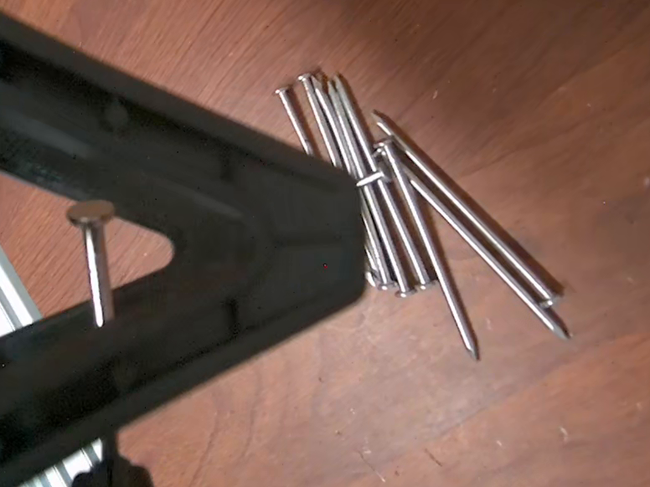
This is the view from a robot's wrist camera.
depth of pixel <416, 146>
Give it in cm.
about 20.8 cm
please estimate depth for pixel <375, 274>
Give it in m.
about 0.221 m
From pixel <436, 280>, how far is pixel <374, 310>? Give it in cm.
about 2.4 cm
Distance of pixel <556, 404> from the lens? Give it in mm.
about 214 mm
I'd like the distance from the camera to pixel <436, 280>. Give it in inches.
about 8.5 in
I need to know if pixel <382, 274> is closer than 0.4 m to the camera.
yes
